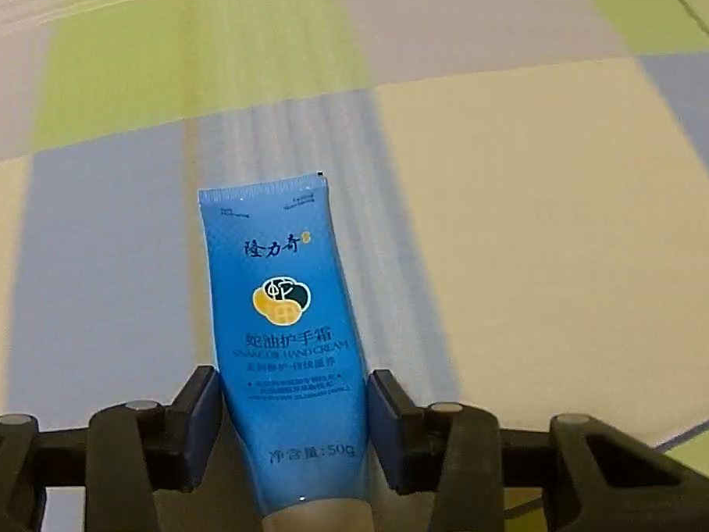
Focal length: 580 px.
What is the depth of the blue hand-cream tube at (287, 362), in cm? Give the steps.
Real size ≈ 3.5 cm
Edge pixels: (220, 372), (360, 352)
Apparent size = sqrt((360 - 220)^2 + (372 - 352)^2) = 141 px
Depth = focal length * real size / apparent size = 580 * 3.5 / 141 = 14.4 cm
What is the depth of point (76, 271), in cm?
19.6
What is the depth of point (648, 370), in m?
0.17
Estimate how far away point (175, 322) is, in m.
0.18
